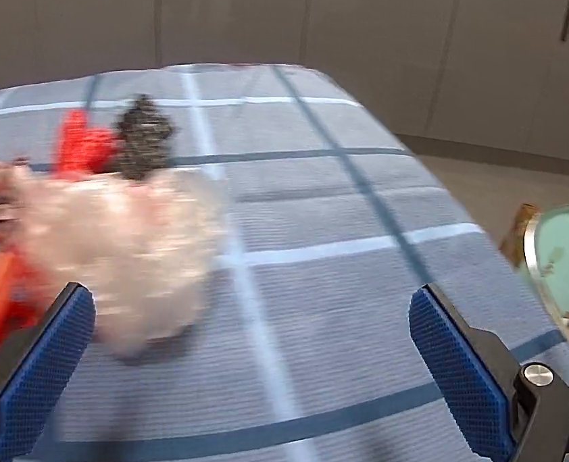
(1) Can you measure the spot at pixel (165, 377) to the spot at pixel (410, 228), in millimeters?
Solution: About 182 mm apart.
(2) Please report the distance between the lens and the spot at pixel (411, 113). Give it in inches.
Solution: About 48.1 in.
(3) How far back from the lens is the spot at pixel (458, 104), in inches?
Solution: 46.8 in, roughly.
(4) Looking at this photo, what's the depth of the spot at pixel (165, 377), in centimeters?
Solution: Somewhere near 17.6 cm.
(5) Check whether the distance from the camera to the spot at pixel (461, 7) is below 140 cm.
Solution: yes
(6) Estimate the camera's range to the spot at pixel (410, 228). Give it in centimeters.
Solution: Roughly 27.4 cm.
